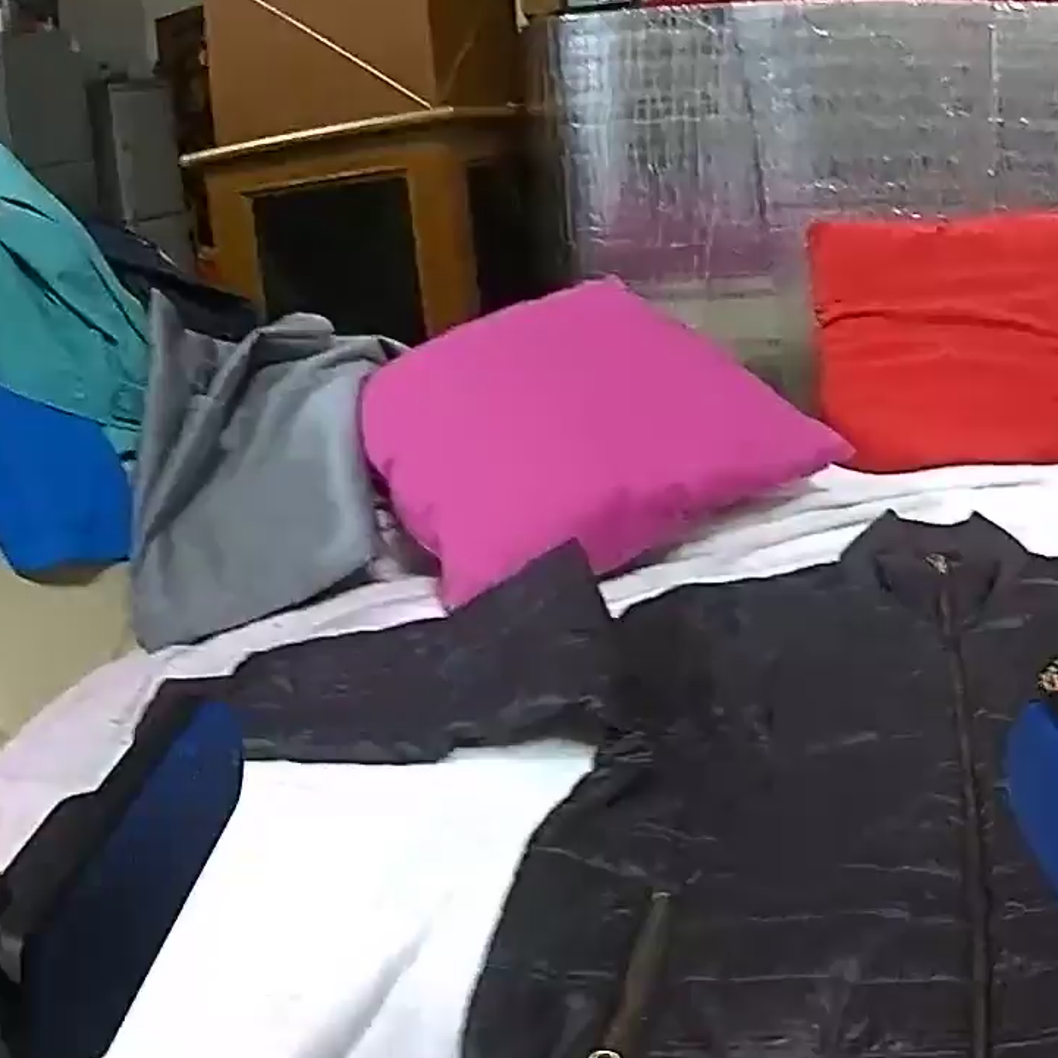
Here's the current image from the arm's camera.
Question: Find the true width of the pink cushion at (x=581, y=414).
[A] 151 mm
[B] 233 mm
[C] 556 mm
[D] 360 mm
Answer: D

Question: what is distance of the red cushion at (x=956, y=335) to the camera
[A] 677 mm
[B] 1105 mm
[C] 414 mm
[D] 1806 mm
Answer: B

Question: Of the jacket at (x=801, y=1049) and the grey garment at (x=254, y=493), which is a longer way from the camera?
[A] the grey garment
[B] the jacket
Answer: A

